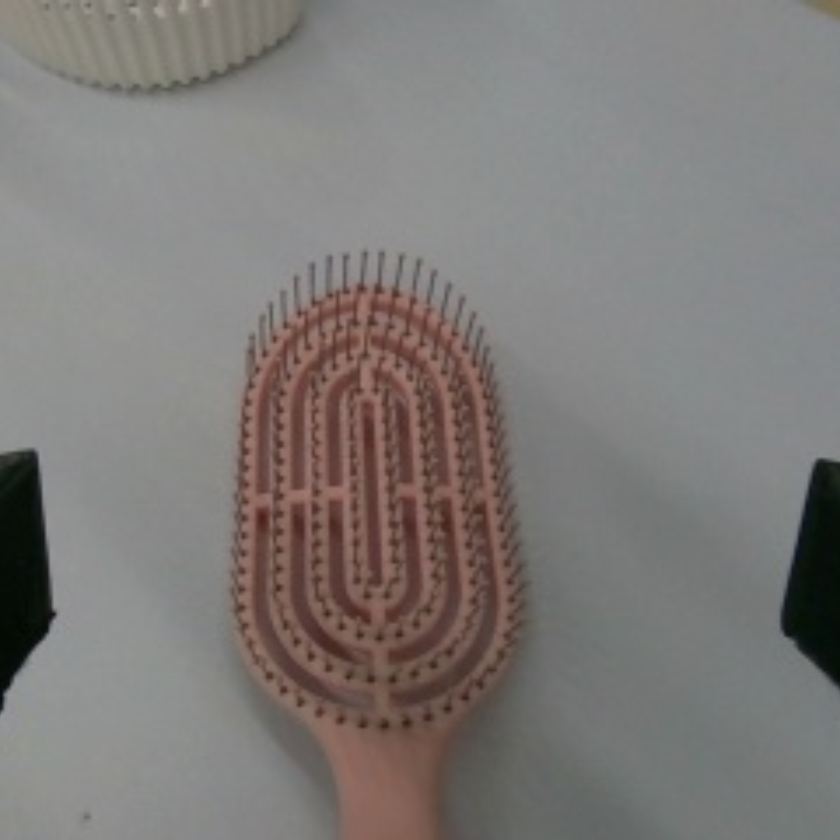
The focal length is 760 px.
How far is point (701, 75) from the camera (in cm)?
28.2
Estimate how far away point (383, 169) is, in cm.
26.3
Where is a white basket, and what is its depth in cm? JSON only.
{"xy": [110, 43], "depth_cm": 26.0}
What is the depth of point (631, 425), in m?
0.216
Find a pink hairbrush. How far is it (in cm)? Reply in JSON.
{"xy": [379, 586], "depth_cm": 18.3}
